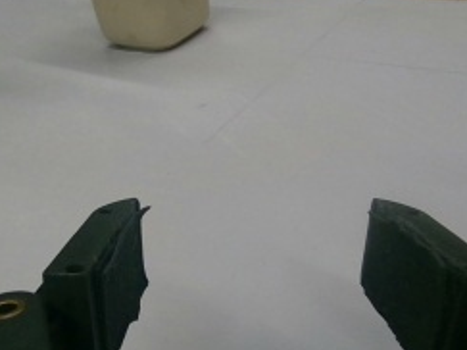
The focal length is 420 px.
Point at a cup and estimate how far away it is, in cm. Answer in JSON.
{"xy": [150, 14], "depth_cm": 32.4}
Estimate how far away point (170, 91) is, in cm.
29.3
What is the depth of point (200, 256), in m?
0.174
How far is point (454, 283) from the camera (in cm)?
7.1
